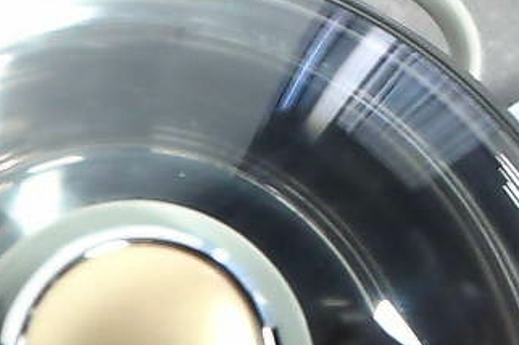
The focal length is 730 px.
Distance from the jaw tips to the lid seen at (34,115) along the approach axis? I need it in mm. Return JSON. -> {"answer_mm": 101}
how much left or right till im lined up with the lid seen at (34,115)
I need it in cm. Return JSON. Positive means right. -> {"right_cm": -3.8}
